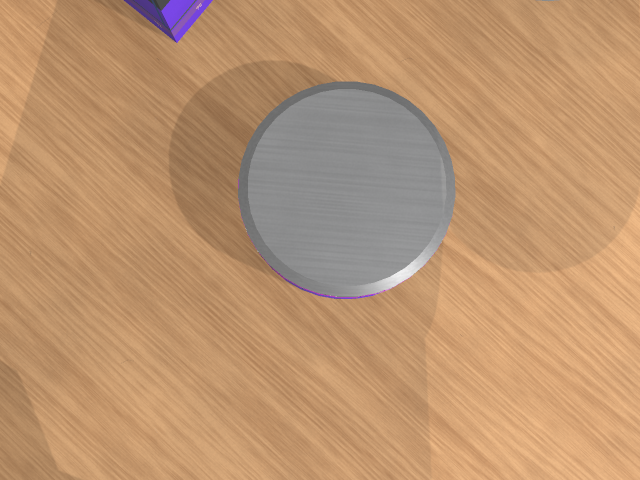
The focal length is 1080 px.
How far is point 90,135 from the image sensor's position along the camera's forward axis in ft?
1.492

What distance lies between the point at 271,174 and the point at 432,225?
0.214 feet

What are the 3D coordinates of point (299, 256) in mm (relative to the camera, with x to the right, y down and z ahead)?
(-8, 6, 415)

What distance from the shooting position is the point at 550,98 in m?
0.456

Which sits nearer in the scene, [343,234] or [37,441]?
[343,234]

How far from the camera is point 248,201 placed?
0.417 metres

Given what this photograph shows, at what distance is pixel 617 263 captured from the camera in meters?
0.450

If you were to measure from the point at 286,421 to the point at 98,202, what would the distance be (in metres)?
0.120

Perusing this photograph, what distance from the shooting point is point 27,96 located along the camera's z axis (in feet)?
1.496

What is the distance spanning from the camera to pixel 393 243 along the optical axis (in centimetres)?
41.6

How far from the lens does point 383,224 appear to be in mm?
416

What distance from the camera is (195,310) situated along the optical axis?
44.8cm

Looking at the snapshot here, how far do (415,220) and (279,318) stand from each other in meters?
0.074

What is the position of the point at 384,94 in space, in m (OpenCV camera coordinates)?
(0.025, -0.057, 0.422)

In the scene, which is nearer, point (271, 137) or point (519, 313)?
point (271, 137)

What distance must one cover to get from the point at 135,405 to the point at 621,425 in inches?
7.88

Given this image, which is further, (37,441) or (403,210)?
(37,441)
